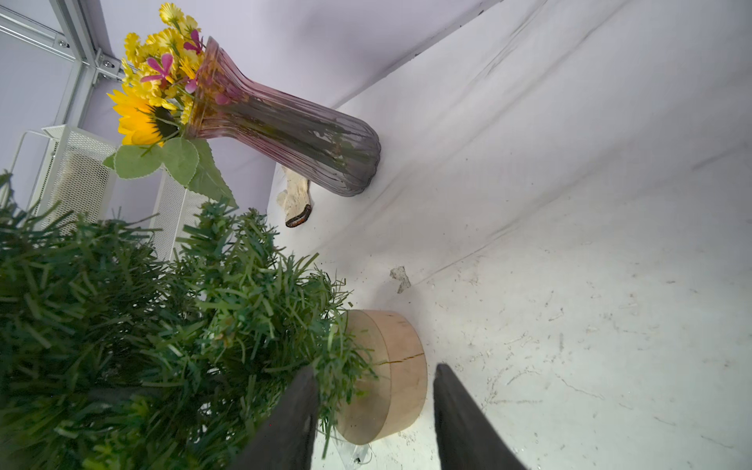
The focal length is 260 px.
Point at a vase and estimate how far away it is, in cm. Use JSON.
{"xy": [322, 142], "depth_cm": 32.6}
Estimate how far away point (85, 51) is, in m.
0.492
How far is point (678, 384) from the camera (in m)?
0.136
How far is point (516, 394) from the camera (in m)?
0.190
